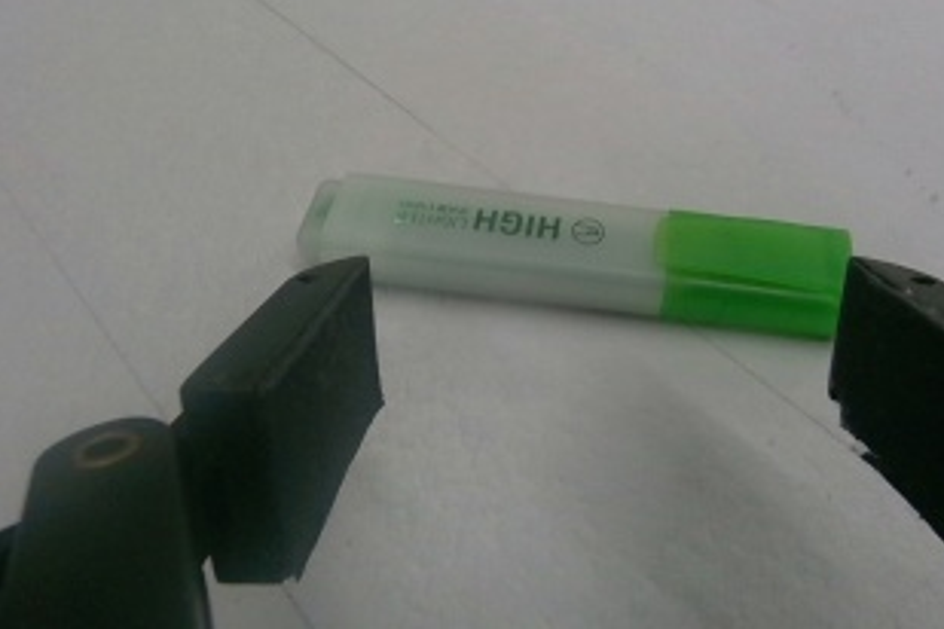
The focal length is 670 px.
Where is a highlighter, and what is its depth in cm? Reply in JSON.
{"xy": [572, 254], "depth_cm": 14.2}
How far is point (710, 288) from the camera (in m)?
0.141
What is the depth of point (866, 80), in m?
0.193
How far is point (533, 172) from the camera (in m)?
0.174
